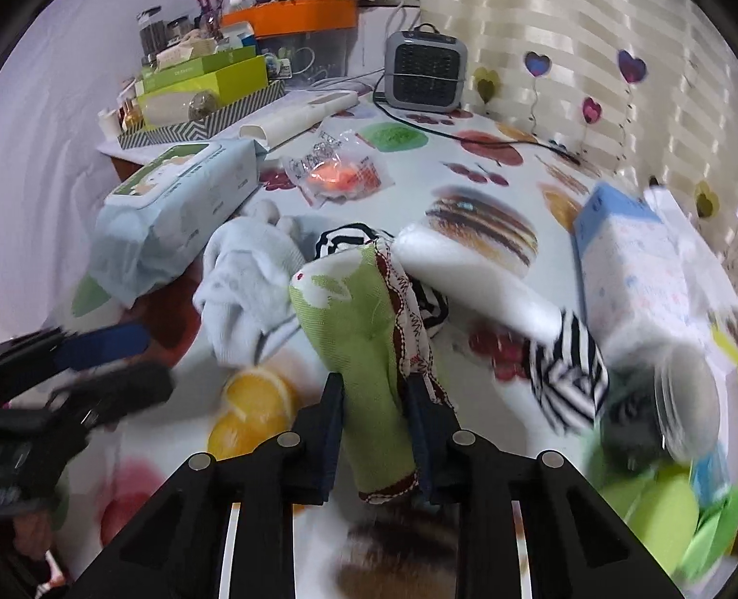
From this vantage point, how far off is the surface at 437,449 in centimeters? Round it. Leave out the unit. 7
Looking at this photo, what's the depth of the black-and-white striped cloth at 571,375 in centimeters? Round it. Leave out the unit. 12
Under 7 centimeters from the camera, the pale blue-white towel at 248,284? no
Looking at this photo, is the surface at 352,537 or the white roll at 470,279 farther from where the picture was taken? white roll at 470,279
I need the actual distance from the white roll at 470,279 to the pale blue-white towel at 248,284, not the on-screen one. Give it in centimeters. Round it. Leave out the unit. 11
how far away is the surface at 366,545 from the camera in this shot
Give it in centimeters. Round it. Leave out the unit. 10
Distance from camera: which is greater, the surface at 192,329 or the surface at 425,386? surface at 192,329
